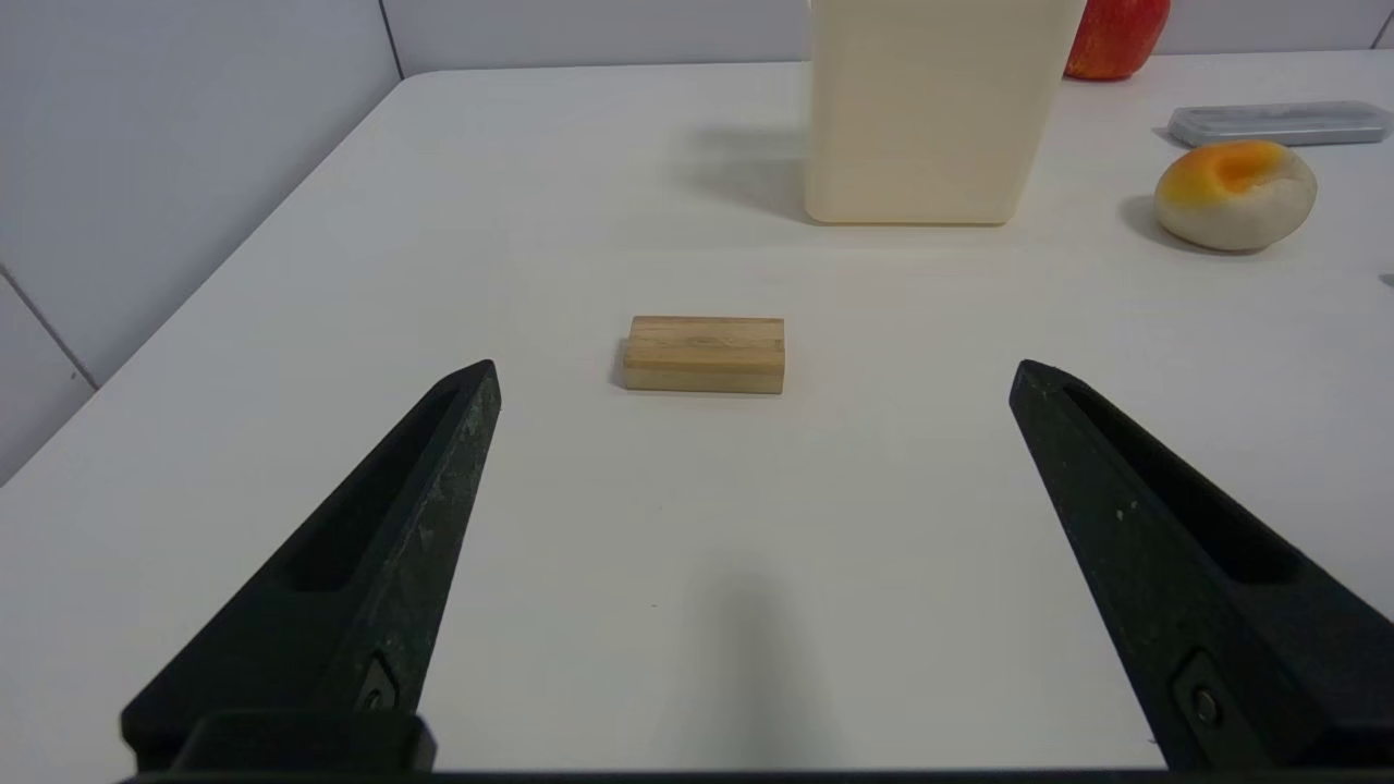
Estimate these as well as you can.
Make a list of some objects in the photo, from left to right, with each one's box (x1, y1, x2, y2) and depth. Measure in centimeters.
1. wooden block: [624, 316, 785, 394]; 27.2 cm
2. cream plastic container: [805, 0, 1086, 224]; 32.3 cm
3. white and orange egg: [1154, 140, 1318, 252]; 31.8 cm
4. gray plastic object: [1169, 101, 1394, 147]; 43.4 cm

